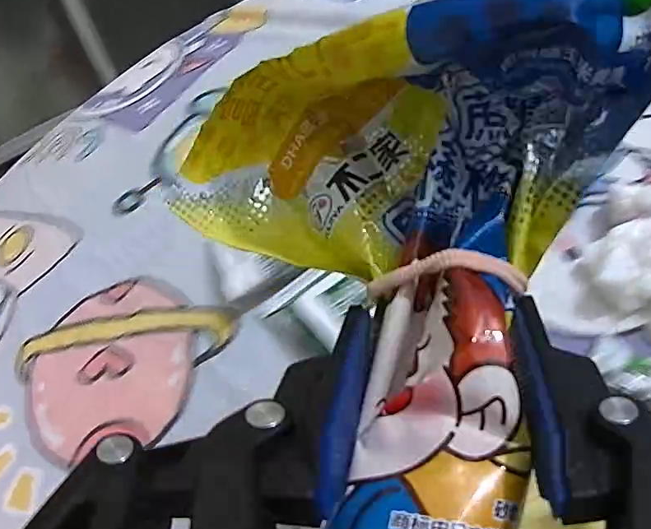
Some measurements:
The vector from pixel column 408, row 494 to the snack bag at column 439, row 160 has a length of 73 mm.
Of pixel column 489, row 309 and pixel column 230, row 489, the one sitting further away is pixel column 489, row 309.
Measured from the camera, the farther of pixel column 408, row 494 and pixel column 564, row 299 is pixel column 564, row 299.
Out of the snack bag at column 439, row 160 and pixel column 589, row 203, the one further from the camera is pixel column 589, row 203.
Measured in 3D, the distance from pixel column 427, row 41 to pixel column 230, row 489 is 92 mm.
